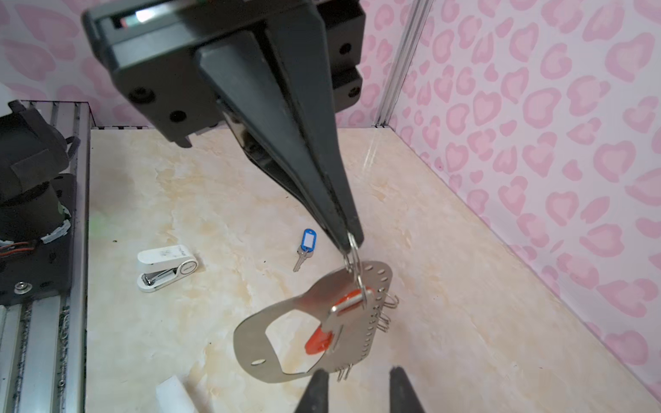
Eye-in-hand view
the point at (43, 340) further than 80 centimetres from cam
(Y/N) N.
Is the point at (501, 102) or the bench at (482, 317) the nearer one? bench at (482, 317)
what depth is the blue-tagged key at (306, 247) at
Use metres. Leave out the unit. 0.472
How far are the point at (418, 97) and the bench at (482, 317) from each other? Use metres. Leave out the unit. 0.594
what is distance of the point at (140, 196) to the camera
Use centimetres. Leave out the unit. 48.4
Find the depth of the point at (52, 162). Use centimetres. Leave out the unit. 34.0
